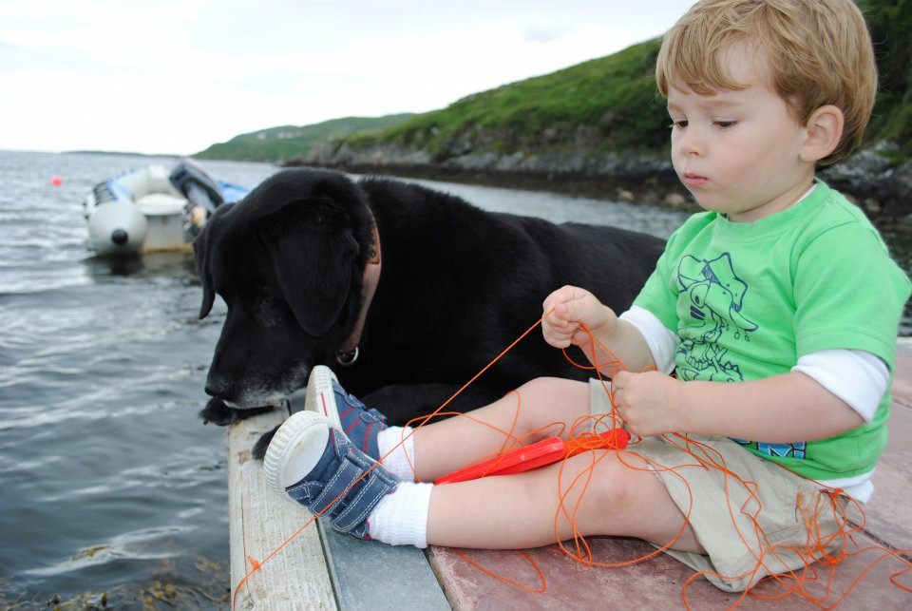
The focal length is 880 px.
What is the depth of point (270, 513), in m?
0.803
